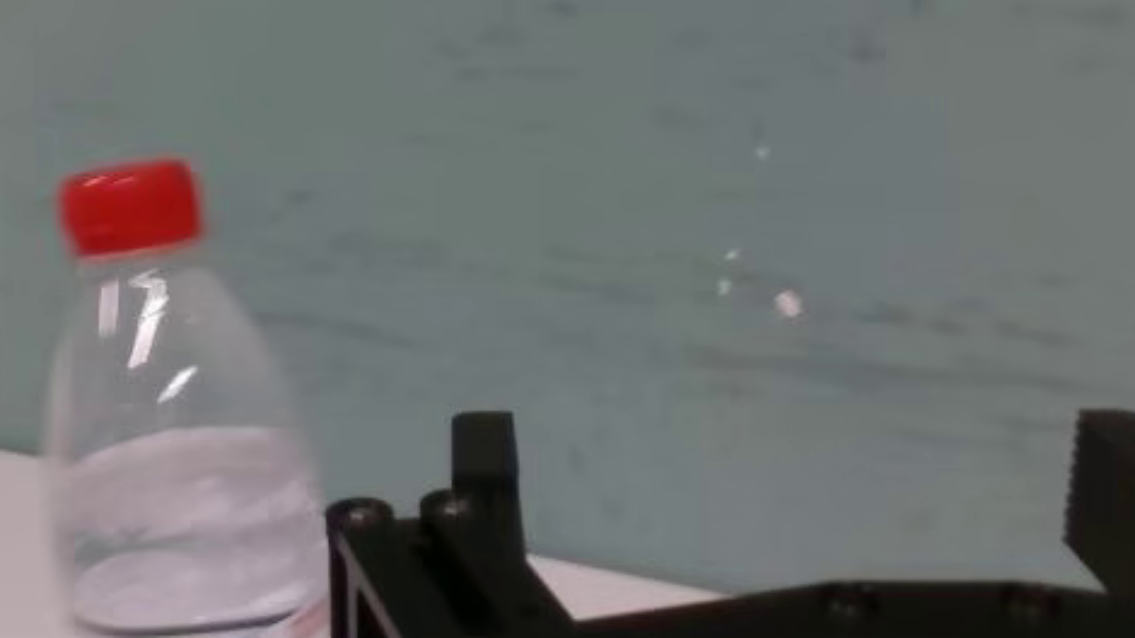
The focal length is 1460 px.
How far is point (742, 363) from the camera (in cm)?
57.0
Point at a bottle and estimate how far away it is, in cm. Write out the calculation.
Pixel: (187, 513)
Opposite edges: (50, 512), (316, 463)
Apparent size = √((316 − 50)² + (512 − 463)²) = 270 px
Real size ≈ 6.3 cm
Depth = focal length × real size / apparent size = 1460 × 6.3 / 270 = 34.1 cm
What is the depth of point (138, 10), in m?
0.74
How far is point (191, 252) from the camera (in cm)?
34.3
